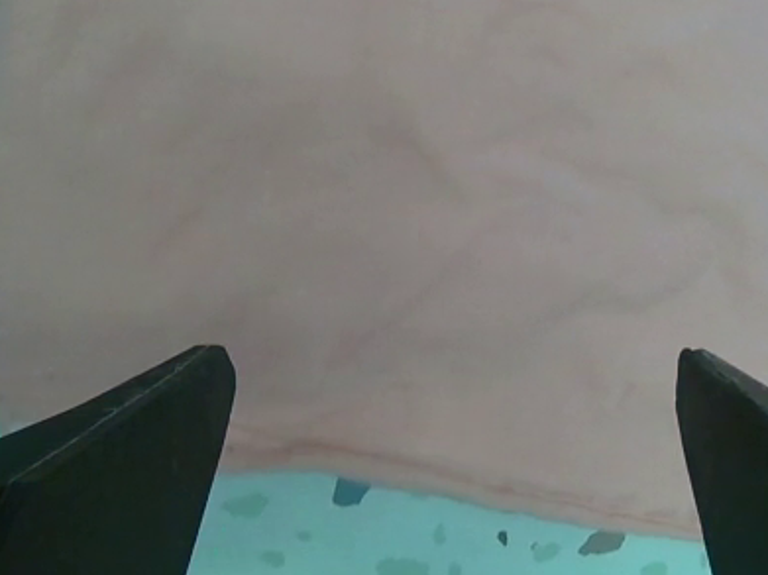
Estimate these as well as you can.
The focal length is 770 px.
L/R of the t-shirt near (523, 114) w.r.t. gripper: Right
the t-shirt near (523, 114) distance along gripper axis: 12.6cm
